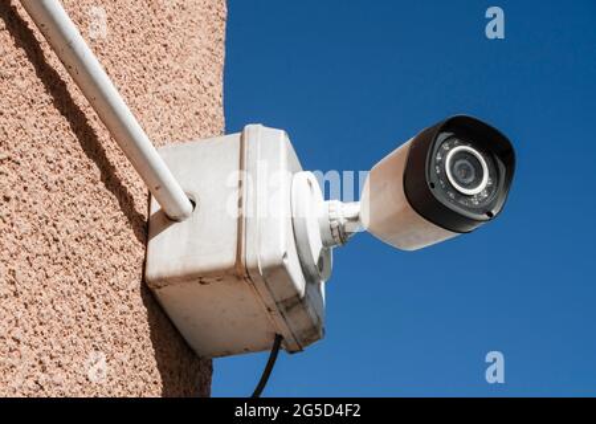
Tell me the distance between the camera lens at [466, 170] and the black camera front bezel at [427, 178].
a: 7 cm
b: 4 cm
c: 3 cm
b
Which has the larger distance to the camera, the camera lens glass at [464, 174] or the point at [178, 4]?
a: the camera lens glass at [464, 174]
b: the point at [178, 4]
b
Could you figure out which of the security camera at [299, 231] and the point at [190, 37] is farther away?
a: the point at [190, 37]
b: the security camera at [299, 231]
a
Depth of the black camera front bezel at [427, 178] from the viewer?
a: 179 cm
b: 41 cm
c: 85 cm
d: 375 cm
c
